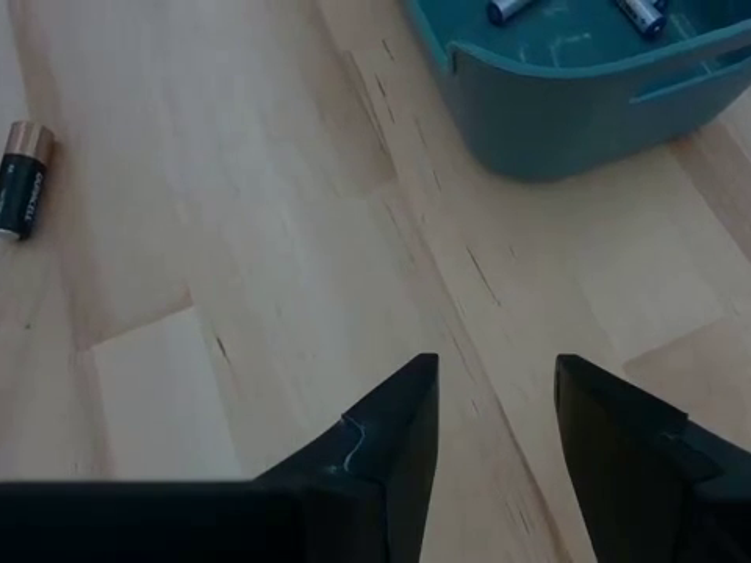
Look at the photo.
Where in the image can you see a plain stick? I don't see any plain stick in this image.
At which pixel can you see the copper-topped battery, and how far away, in centimetres? [17, 179], 20.1 cm
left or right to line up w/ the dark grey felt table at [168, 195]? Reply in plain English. I can't spot any dark grey felt table.
